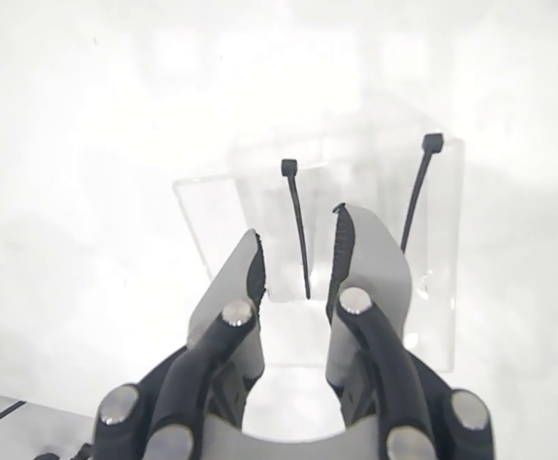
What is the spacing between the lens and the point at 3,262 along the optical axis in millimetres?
221

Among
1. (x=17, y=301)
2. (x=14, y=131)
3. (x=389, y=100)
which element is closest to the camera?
(x=389, y=100)

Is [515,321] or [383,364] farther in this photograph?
[515,321]

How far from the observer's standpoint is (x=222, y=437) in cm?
6.1

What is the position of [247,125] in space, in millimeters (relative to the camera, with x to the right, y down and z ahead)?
(-11, -44, 135)

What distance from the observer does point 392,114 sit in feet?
0.39

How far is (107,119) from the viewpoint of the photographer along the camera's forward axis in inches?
5.92

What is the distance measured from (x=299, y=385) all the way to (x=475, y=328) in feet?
0.38

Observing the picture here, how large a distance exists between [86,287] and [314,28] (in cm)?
20.2

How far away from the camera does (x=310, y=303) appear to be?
6.79 inches

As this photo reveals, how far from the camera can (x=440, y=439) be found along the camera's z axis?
0.06 metres

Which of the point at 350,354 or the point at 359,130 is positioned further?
the point at 359,130

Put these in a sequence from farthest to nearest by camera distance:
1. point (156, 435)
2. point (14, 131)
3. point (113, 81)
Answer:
point (14, 131), point (113, 81), point (156, 435)

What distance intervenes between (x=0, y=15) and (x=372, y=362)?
194mm

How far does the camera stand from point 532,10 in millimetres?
95

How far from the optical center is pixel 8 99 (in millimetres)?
159

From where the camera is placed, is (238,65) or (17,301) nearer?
(238,65)

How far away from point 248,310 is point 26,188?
0.17m

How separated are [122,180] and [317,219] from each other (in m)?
0.10

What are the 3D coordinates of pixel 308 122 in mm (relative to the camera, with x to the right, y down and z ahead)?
(14, -43, 128)

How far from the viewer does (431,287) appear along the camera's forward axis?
0.15 metres

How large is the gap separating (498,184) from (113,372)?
28.8 cm

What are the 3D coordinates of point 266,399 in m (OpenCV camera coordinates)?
(-0.006, 0.122, 0.223)
